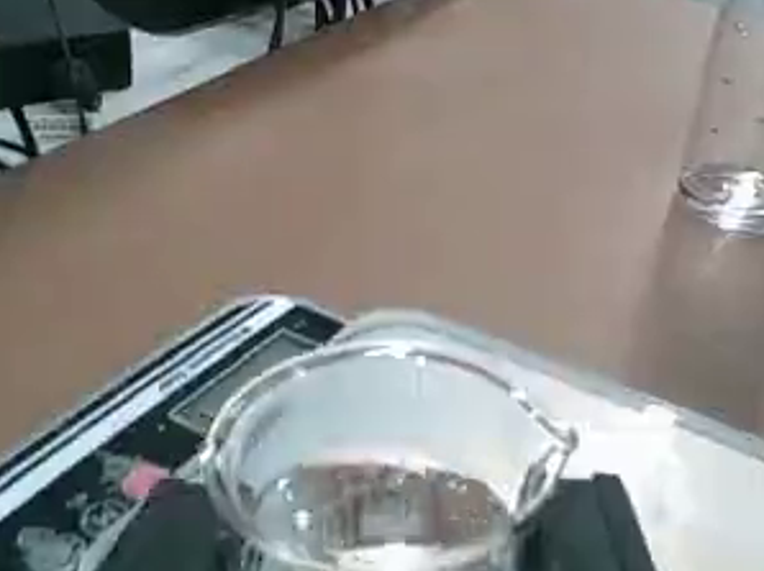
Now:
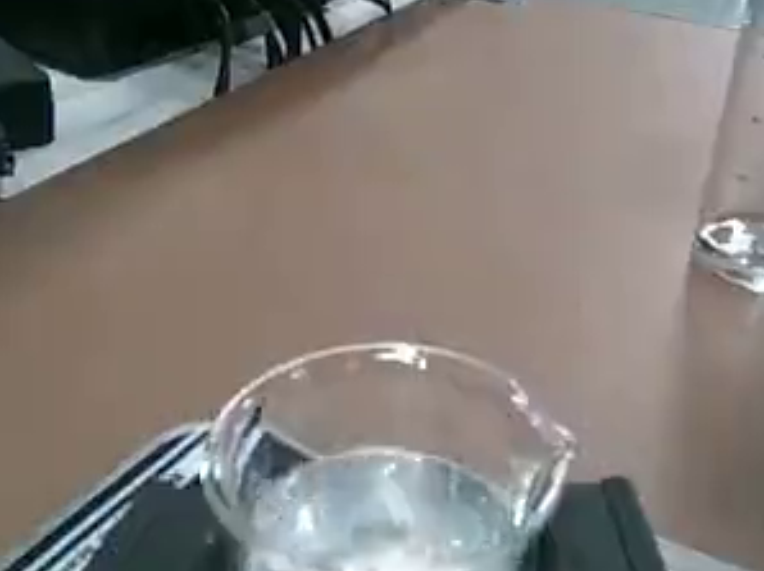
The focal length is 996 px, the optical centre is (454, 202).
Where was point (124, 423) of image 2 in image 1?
[201, 299]
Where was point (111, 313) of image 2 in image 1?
[188, 220]
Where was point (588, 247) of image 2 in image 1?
[585, 187]
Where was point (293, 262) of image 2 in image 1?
[336, 188]
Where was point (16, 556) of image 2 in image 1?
[130, 373]
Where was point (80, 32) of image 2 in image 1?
out of view
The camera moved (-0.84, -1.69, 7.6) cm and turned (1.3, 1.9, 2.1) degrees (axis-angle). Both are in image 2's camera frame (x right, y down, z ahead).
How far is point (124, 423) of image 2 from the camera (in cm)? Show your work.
Same point in image 1: (201, 299)
Lens distortion: small
Corrected for the turn = (201, 299) rotated by (-1.3, -1.9, -2.1) degrees = (169, 333)
Parallax in y = 333 - 423 = -90 px
Pixels from centre = 333 - 202 = 131 px
Depth = (focal length × move down - pixels from centre × move ahead) / parallax = (996 × (-1.69) - 131 × 7.6) / (-90) = (-1683.24 - 995.6) / (-90) = -2678.84 / (-90) = 29.8 cm
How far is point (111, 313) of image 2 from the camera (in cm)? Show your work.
Same point in image 1: (188, 220)
Lens distortion: small
Corrected for the turn = (188, 220) rotated by (-1.3, -1.9, -2.1) degrees = (153, 253)
Parallax in y = 253 - 313 = -60 px
Pixels from centre = 253 - 202 = 51 px
Depth = (focal length × move down - pixels from centre × move ahead) / parallax = (996 × (-1.69) - 51 × 7.6) / (-60) = (-1683.24 - 387.6) / (-60) = -2070.84 / (-60) = 34.5 cm
